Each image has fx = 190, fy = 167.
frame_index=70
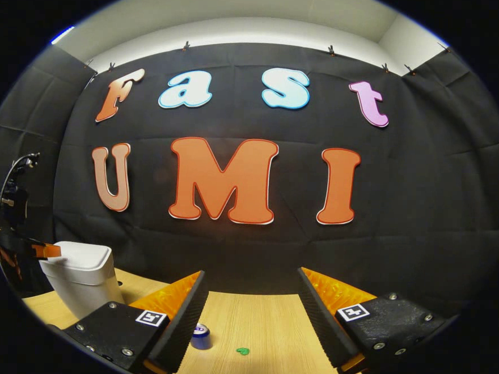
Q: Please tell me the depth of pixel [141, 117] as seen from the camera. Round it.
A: about 61cm
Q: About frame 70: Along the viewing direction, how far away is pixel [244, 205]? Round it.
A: about 58cm
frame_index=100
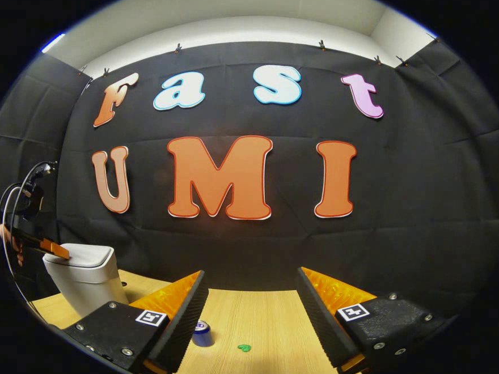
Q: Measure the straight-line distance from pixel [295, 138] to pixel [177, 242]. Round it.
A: about 60cm
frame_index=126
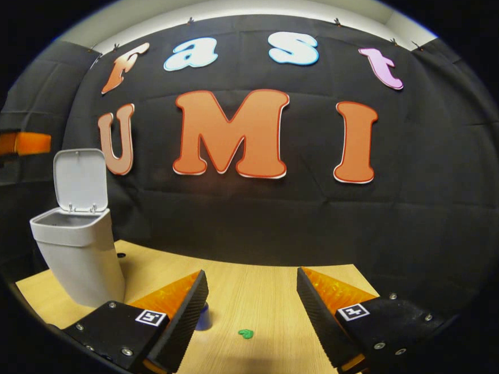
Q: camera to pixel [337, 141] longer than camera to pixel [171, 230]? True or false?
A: false
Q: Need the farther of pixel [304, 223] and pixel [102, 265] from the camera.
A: pixel [304, 223]
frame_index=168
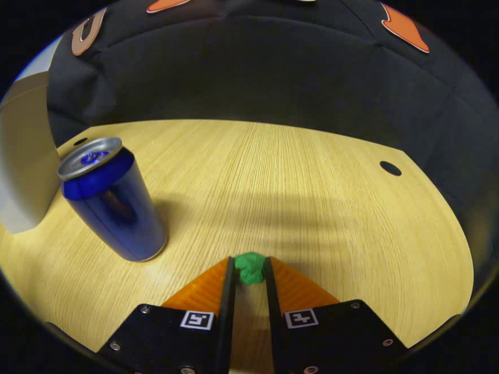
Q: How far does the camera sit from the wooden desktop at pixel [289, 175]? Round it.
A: about 25cm
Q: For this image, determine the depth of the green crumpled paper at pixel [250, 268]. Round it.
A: about 13cm
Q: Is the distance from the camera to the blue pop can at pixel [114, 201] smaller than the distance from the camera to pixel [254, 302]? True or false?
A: true
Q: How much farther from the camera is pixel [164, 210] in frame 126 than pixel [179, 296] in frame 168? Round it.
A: 53cm
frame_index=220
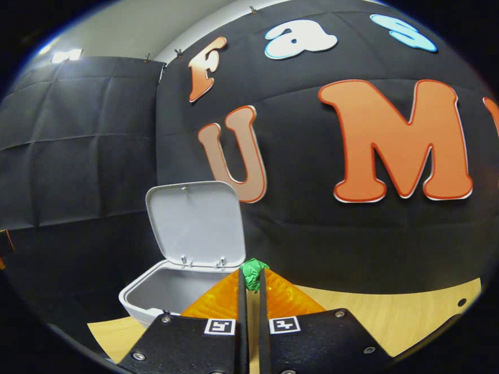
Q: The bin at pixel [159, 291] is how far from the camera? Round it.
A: about 29cm
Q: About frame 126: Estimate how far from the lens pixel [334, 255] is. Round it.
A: about 58cm
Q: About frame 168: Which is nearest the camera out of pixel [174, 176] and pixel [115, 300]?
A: pixel [115, 300]
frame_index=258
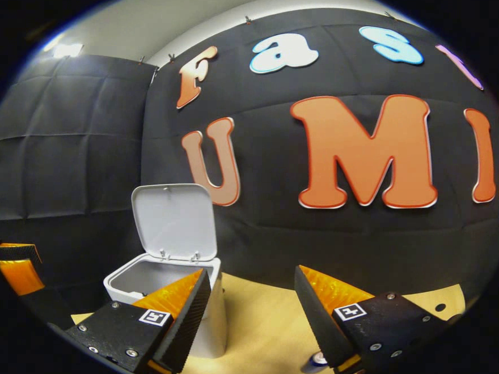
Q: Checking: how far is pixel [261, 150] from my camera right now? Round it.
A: about 50cm
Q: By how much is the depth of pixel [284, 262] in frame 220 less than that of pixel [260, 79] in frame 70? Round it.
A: 10cm
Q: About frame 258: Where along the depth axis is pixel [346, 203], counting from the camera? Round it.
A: about 40cm
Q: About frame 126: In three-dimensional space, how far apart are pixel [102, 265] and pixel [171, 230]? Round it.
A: about 34cm
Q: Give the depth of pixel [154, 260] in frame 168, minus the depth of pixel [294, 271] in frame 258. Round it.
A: -37cm
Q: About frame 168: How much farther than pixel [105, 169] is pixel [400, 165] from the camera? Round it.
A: about 23cm
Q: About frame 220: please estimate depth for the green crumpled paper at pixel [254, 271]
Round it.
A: about 13cm
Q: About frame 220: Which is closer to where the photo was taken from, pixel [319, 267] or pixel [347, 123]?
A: pixel [347, 123]
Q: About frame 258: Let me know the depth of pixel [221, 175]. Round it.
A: about 59cm
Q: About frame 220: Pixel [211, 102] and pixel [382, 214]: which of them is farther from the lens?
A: pixel [211, 102]
